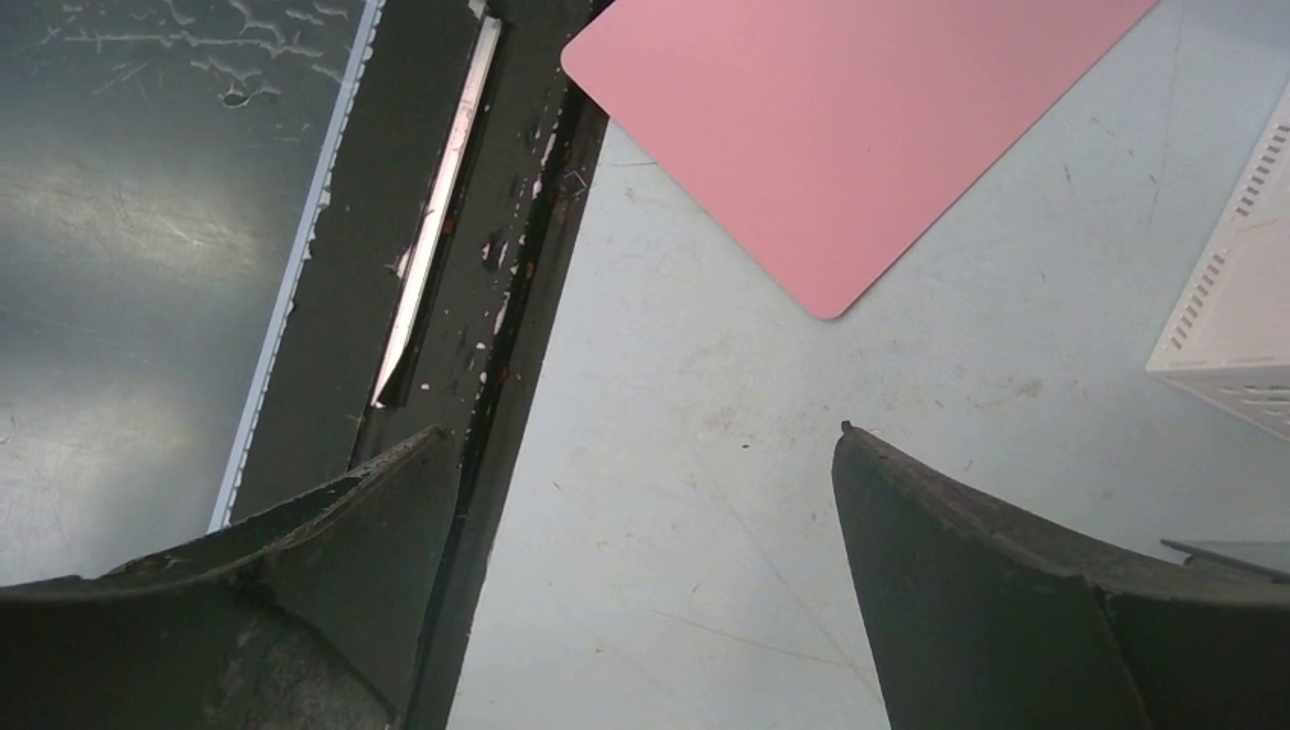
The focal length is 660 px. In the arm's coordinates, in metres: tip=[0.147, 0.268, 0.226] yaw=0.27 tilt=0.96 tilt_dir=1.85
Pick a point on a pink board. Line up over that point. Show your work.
Pink board: at (826, 113)
Where the gripper would land: (653, 423)
Error right in the picture ≈ 0.099 m
Error up in the picture ≈ 0.175 m
Picture right, in the arm's axes = (cos(yaw), sin(yaw)) = (cos(0.27), sin(0.27)) = (0.964, 0.267)
Picture up, in the arm's axes = (-sin(yaw), cos(yaw)) = (-0.267, 0.964)
Move = error right × picture right + error up × picture up = 0.099 × (0.964, 0.267) + 0.175 × (-0.267, 0.964) = (0.049, 0.195) m
New position = tip + move = (0.147, 0.268) + (0.049, 0.195) = (0.196, 0.463) m
Length of the move = √(0.049² + 0.195²) = 0.201 m
Lined up before moving (within 0.02 m)? 0.201 ≥ 0.02, so no
